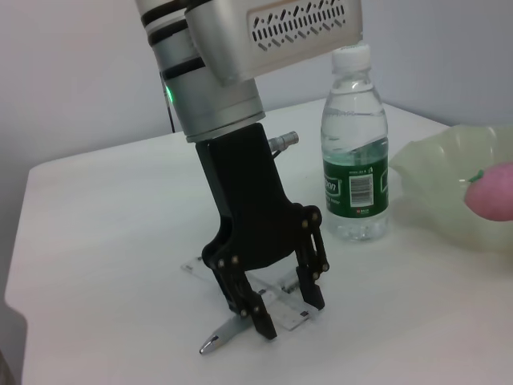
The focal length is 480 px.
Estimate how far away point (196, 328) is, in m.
0.379
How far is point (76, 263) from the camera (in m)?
0.492
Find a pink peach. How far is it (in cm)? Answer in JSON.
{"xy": [493, 192], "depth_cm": 42.3}
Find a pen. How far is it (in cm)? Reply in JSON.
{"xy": [218, 341], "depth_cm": 35.4}
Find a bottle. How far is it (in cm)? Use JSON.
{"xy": [354, 180], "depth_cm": 43.0}
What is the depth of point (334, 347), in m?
0.343
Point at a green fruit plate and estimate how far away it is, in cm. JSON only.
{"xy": [429, 172], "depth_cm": 51.0}
